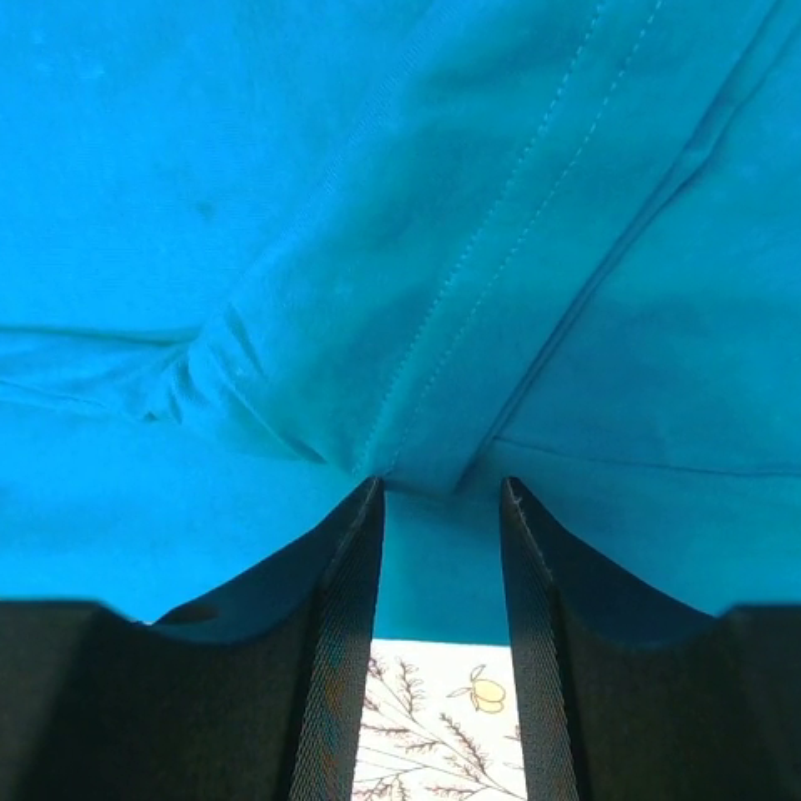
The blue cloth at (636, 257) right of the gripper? yes
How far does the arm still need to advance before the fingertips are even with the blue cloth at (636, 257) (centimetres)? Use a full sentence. Along the tool axis, the blue cloth at (636, 257) sits beyond the tool tip by 1.7 cm.
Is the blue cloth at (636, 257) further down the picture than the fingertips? No.
